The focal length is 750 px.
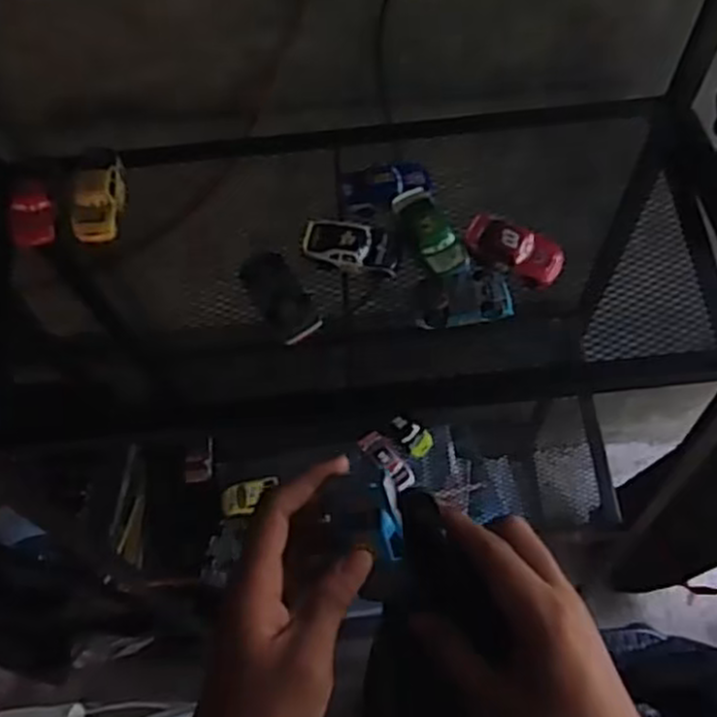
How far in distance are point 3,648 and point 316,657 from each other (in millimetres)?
1081

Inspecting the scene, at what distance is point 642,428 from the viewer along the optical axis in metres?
1.386

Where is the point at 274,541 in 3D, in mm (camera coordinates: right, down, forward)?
(-40, 88, 363)

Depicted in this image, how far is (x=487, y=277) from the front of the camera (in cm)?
52.9

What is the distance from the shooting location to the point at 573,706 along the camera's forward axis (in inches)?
13.33

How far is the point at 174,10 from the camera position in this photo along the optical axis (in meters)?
0.536

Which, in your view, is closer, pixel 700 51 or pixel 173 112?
pixel 700 51

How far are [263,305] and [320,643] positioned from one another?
254 mm

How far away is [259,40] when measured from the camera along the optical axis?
0.555 m

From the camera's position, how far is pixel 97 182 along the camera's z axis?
22.67 inches

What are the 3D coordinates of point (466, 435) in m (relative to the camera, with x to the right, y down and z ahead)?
(0.180, 0.127, 1.244)

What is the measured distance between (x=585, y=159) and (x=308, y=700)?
1.929 ft

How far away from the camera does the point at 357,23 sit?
0.556 metres

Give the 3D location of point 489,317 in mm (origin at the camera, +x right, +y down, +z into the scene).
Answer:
(92, -29, 525)

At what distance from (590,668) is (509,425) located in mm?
955

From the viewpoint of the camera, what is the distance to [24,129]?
2.054 feet

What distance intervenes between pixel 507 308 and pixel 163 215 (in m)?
0.380

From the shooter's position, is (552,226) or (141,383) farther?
(141,383)

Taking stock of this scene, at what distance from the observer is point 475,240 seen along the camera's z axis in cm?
54.4

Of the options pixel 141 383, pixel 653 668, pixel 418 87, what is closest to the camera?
pixel 418 87

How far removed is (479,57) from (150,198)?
0.333 meters

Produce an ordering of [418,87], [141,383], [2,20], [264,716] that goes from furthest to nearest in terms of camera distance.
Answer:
[141,383], [418,87], [2,20], [264,716]

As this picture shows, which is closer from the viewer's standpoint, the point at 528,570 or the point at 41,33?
the point at 528,570
